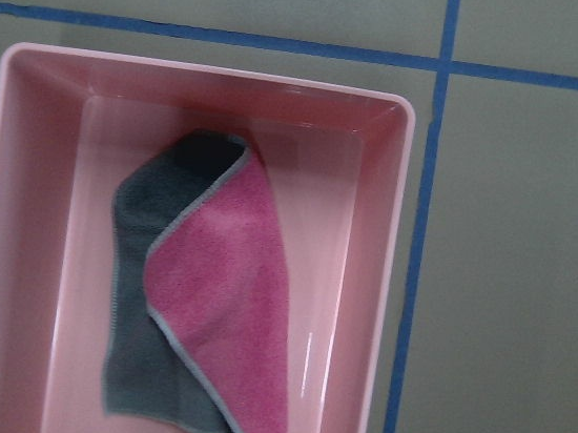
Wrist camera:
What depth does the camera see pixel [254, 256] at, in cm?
36.8cm

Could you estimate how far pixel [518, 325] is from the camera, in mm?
403mm

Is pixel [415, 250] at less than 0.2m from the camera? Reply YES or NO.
NO

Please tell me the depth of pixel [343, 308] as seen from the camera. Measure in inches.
15.1in

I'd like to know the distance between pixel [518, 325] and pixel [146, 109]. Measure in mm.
347mm

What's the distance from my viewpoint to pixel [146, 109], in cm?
37.9cm

